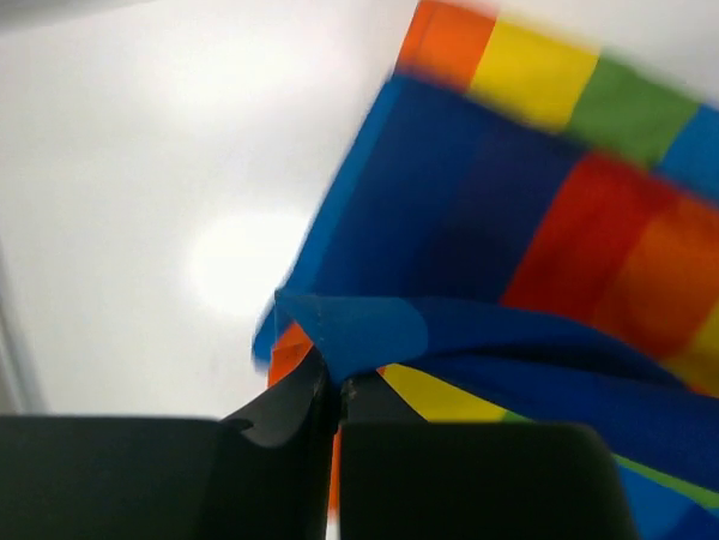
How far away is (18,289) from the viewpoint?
0.390 meters

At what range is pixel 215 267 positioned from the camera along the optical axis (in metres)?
0.373

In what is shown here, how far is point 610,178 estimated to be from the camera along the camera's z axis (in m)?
0.288

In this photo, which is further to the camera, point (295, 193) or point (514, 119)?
point (295, 193)

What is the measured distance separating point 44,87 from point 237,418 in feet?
1.302

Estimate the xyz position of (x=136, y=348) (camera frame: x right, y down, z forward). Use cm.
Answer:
(-18.7, 6.6, 38.9)

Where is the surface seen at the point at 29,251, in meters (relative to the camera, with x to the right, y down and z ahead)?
(-0.273, -0.015, 0.383)

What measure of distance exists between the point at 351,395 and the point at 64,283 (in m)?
0.385

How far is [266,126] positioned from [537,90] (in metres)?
0.192

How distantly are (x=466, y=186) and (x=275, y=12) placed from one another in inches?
7.71

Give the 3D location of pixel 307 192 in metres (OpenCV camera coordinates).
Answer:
(-0.040, -0.059, 0.359)

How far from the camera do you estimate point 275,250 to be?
0.367 meters

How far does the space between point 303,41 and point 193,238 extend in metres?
0.171

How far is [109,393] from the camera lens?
0.397 m

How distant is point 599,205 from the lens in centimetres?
28.8

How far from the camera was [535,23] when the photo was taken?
0.331 metres

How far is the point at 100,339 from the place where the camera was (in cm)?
39.0

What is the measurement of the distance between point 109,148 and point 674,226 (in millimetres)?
403

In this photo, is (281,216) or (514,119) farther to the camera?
(281,216)

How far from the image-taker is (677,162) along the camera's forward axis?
28.4 centimetres

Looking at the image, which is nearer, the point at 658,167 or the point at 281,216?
the point at 658,167
